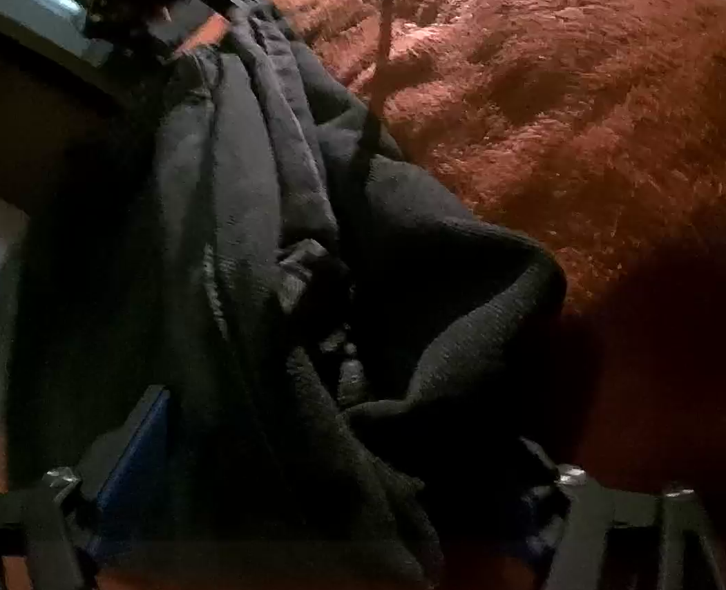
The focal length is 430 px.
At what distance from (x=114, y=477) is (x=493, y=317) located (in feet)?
0.293

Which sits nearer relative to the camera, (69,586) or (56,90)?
(69,586)

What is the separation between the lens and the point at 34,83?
0.901 metres

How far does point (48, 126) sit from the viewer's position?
1046 millimetres

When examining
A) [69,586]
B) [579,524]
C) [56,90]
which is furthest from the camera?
[56,90]

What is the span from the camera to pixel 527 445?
0.089m

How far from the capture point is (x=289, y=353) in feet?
0.349

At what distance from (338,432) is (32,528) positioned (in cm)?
7.1

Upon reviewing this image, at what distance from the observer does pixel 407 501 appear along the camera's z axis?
0.093 metres

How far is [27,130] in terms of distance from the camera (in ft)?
3.316

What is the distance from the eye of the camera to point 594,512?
0.067m

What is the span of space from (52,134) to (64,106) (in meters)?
0.117

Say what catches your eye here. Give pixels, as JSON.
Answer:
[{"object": "bed", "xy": [628, 137]}]

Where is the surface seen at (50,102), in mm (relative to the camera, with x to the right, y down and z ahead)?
(-986, -610, 983)

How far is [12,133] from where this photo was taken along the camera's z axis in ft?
3.235

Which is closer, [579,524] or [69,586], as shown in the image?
[69,586]

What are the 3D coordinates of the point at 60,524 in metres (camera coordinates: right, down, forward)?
(-0.050, 0.041, 0.051)
